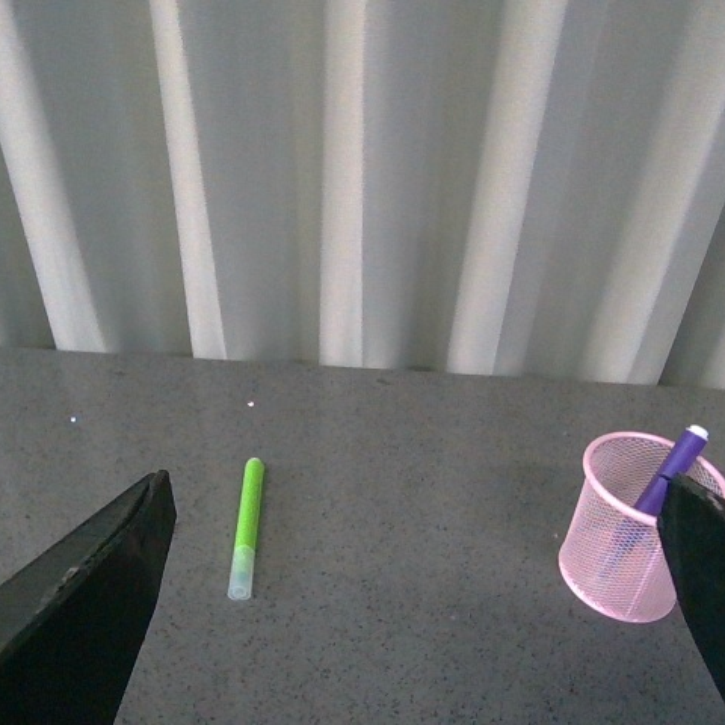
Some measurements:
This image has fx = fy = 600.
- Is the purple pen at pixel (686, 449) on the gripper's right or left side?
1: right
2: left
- 1
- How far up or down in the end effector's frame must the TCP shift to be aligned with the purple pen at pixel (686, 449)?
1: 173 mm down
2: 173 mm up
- 1
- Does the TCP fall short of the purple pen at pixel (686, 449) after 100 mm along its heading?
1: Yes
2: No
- 1
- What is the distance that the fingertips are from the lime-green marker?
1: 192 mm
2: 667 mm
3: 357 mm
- 3
